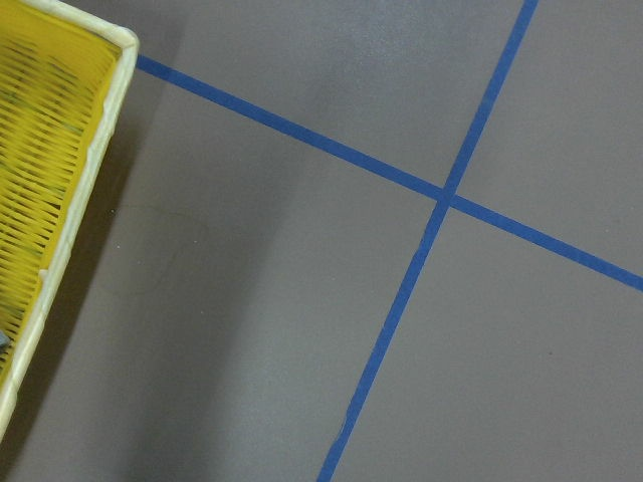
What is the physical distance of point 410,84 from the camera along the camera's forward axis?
0.347 m

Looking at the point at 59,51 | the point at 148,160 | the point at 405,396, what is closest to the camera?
the point at 59,51

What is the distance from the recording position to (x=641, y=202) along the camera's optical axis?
1.187 feet

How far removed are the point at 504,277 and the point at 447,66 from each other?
166mm

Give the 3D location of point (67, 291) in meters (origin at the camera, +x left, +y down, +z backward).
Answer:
(0.183, 0.038, -0.333)

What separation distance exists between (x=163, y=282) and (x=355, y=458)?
0.645 ft

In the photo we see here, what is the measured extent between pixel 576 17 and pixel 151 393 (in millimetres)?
428

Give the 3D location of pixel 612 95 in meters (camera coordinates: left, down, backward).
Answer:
(-0.225, -0.111, -0.357)

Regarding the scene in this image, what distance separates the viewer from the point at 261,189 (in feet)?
1.119

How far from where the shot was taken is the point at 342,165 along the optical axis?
1.133 feet

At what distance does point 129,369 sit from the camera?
1.112ft

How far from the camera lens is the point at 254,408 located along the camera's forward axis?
13.67 inches

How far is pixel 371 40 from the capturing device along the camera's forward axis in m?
0.343

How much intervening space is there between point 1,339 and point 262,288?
17.3 cm

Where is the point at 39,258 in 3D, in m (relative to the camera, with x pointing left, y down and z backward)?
(0.196, 0.013, -0.320)

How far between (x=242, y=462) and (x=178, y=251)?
6.51 inches

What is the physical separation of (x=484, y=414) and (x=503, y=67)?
26.7cm

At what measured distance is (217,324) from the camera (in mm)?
343

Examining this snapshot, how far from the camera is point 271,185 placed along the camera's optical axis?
34.2 centimetres

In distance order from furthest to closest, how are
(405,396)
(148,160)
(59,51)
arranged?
(405,396) > (148,160) > (59,51)

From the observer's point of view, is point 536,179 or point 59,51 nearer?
point 59,51

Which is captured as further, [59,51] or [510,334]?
[510,334]

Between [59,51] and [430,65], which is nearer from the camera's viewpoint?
[59,51]
